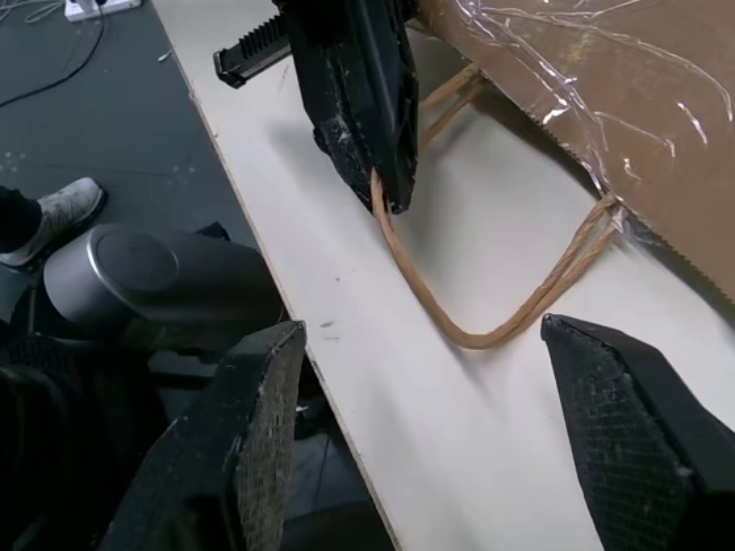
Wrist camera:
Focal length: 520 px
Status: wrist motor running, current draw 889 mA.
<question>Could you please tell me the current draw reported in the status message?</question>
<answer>The reported current draw is 889 mA.</answer>
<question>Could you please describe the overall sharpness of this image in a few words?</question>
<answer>Slightly soft, but mostly clear</answer>
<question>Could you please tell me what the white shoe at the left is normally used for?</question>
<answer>Protecting the foot while walking</answer>
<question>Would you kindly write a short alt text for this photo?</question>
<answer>A robot's black gripper holds a twisted brown cord handle attached to a brown item on a white table.</answer>
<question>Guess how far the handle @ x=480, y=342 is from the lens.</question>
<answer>About 16.8 cm.</answer>
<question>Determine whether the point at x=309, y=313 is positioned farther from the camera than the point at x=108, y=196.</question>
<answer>No.</answer>
